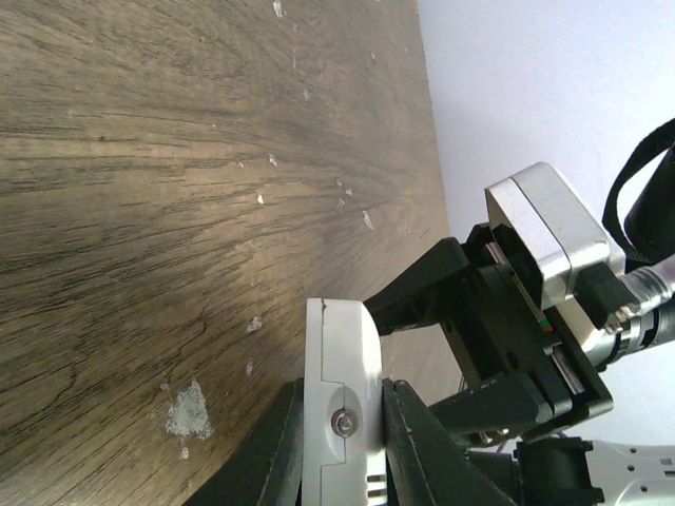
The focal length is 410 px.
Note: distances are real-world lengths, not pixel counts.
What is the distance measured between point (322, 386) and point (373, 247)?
0.763 ft

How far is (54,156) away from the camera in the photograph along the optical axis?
0.095m

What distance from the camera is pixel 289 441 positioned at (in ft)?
0.225

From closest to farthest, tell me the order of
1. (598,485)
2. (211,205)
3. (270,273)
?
(211,205), (270,273), (598,485)

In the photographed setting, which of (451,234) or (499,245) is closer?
(499,245)

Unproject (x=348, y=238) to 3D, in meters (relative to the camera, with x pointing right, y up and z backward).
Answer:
(0.004, 0.011, -0.264)

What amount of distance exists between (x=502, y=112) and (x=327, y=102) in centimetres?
50.9

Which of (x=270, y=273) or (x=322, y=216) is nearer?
(x=270, y=273)

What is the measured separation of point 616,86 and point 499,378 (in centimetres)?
63.5

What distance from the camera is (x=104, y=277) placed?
10.4 centimetres

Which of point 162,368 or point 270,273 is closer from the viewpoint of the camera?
point 162,368

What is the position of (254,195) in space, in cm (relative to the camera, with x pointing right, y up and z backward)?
(-3.6, 2.5, -17.1)

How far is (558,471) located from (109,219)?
1.598ft

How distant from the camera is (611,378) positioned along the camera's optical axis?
0.682m

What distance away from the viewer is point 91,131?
10.5 centimetres

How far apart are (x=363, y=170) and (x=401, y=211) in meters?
0.106

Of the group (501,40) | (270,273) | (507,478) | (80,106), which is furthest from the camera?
(501,40)

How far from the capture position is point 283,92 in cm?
20.4

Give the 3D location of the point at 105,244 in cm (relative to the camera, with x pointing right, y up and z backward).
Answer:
(-6.1, 0.3, -10.5)

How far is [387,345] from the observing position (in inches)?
12.47

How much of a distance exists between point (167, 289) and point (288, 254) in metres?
0.075

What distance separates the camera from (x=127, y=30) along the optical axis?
0.389ft

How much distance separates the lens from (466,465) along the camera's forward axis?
60 millimetres
